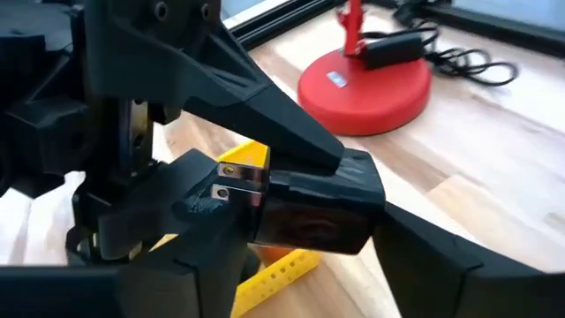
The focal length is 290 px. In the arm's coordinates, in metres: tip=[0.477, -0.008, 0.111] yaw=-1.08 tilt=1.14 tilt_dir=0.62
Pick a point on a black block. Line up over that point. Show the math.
Black block: pixel (313, 212)
Going straight down, the gripper lands at: (309, 209)
Gap right in the image ≈ 0.003 m
Gap up in the image ≈ -0.012 m
Image right, in the arm's axes = (cos(yaw), sin(yaw)) = (cos(-1.08), sin(-1.08)) = (0.471, -0.882)
Image up, in the arm's axes = (-sin(yaw), cos(yaw)) = (0.882, 0.471)
Move = gap right × image right + gap up × image up = 0.003 × (0.471, -0.882) + (-0.012) × (0.882, 0.471) = (-0.009, -0.008) m
Goal = tip + move = (0.477, -0.008) + (-0.009, -0.008) = (0.468, -0.016) m
Distance to move = √((-0.009)² + (-0.008)²) = 0.012 m
Lined up to begin with (within 0.02 m)? 0.012 < 0.02, so yes
